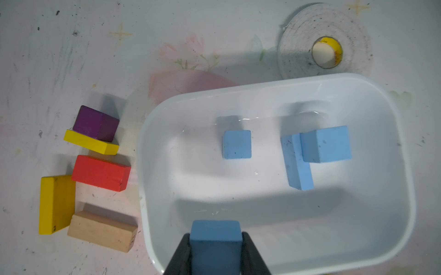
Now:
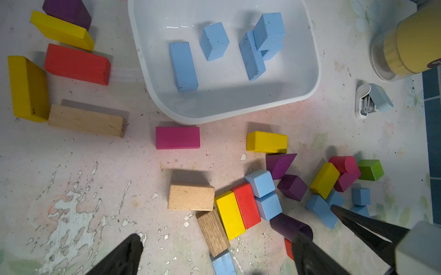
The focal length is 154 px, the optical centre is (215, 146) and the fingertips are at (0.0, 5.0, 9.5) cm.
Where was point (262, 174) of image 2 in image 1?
out of view
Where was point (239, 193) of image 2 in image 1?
out of view
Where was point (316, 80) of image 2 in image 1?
[404, 230]
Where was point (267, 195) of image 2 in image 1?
out of view
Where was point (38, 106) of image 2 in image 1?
[60, 218]
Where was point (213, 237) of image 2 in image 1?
out of view
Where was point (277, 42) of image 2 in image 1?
[338, 159]
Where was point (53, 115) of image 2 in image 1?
[72, 225]
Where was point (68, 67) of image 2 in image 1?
[90, 178]
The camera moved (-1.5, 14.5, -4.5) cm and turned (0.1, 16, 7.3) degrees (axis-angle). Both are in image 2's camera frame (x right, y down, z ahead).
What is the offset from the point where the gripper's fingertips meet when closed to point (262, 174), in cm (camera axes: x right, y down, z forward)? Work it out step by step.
Same point in image 1: out of view, so can't triangulate
Estimated depth ≈ 23.0 cm
Right of the camera ≈ 7.0 cm
Down from the camera ≈ 3.9 cm
From the fingertips = (right, down, depth) - fingertips = (7.0, 3.9, 23.0) - (0.0, 5.0, 9.5) = (7.0, -1.1, 13.5) cm
Between the fingers? no
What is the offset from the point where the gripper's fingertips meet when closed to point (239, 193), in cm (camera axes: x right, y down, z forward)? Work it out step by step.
Same point in image 1: out of view, so can't triangulate
Estimated depth ≈ 23.3 cm
Right of the camera ≈ 3.7 cm
Down from the camera ≈ 6.6 cm
From the fingertips = (right, down, depth) - fingertips = (3.7, 6.6, 23.3) - (0.0, 5.0, 9.5) = (3.7, 1.6, 13.8) cm
Between the fingers? no
